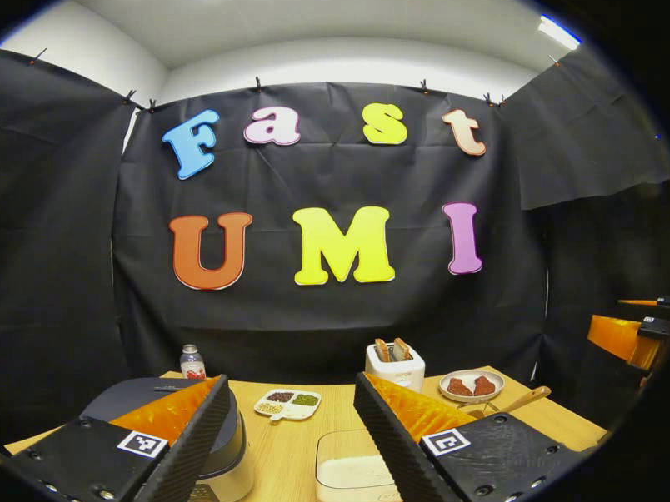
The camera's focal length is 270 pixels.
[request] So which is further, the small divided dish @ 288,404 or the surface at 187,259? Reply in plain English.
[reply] Of the small divided dish @ 288,404 and the surface at 187,259, the one farther from the camera is the surface at 187,259.
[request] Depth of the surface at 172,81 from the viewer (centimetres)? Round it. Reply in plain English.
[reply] The estimated depth of the surface at 172,81 from the camera is 117 cm.
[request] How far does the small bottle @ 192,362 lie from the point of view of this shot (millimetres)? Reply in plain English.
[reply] The estimated depth of the small bottle @ 192,362 from the camera is 526 mm.
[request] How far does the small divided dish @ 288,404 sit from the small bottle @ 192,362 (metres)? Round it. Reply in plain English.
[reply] Measured point to point, the small bottle @ 192,362 and the small divided dish @ 288,404 are 0.27 m apart.
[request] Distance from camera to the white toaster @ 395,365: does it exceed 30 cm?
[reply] Yes.
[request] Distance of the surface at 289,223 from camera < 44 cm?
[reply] No.
